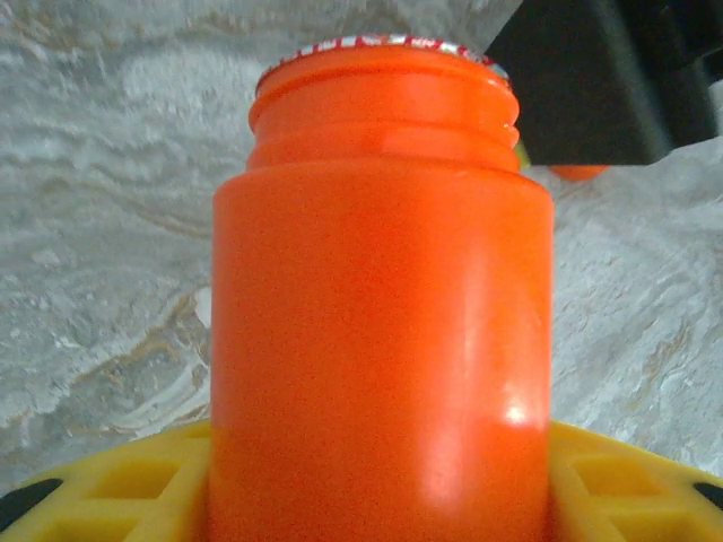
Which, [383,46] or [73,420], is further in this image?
[73,420]

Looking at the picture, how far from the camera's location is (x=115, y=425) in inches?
7.60

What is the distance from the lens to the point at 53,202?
0.203 m

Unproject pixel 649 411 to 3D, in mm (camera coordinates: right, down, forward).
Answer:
(172, 85, 267)

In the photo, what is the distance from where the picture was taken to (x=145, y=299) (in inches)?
8.09

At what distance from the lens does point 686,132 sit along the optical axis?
0.370 ft

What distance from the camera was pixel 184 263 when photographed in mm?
213

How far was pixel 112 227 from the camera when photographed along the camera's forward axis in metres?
0.207

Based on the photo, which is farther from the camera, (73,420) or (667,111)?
(73,420)

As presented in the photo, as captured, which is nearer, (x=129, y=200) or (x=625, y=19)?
(x=625, y=19)

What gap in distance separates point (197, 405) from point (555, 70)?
0.193 meters

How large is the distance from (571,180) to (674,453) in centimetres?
17.9

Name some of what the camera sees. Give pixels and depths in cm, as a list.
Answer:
- orange bottle (377, 328): 5.1 cm

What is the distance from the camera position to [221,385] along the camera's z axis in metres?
0.060

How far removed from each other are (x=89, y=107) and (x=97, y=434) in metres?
0.154

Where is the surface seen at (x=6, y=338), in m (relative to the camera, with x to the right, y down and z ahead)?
(-0.155, 0.029, 0.188)

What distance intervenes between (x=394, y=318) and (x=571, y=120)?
3.93 inches

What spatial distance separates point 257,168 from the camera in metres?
0.058
